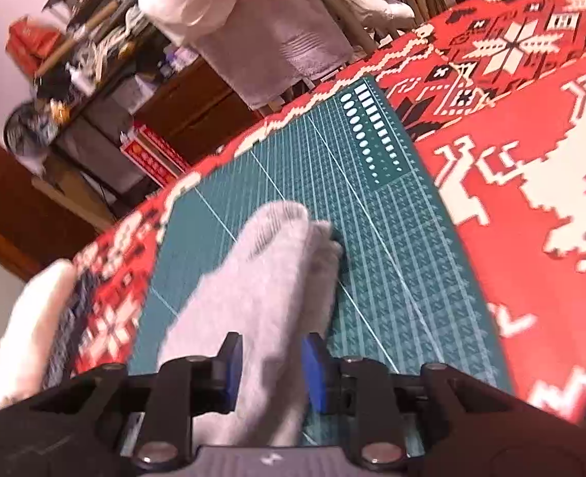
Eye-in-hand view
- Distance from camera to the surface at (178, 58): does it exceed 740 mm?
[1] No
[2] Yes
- 2
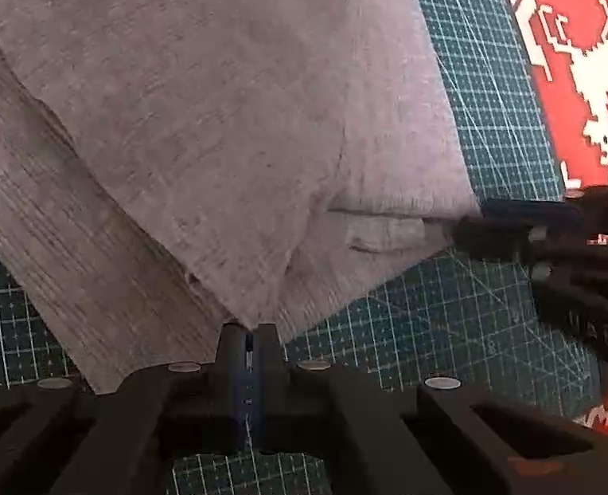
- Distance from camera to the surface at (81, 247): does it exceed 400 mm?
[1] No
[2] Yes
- 1
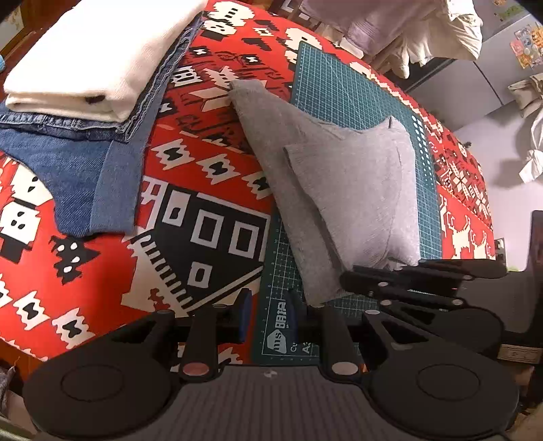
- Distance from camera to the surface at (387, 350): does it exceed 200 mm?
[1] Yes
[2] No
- 2
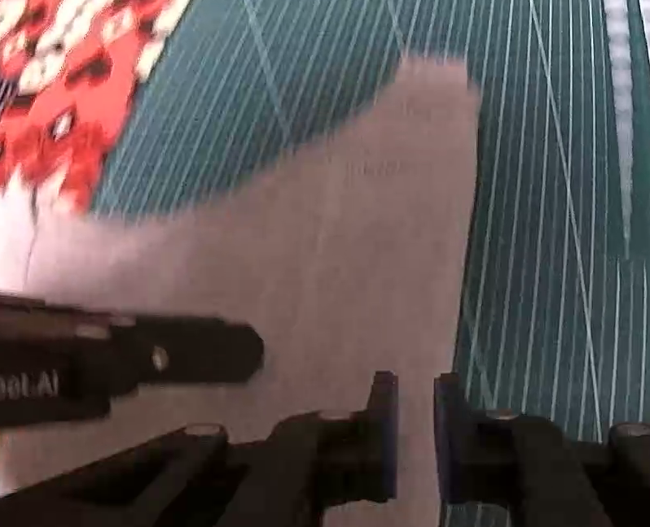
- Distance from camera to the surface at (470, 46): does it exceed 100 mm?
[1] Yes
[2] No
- 1
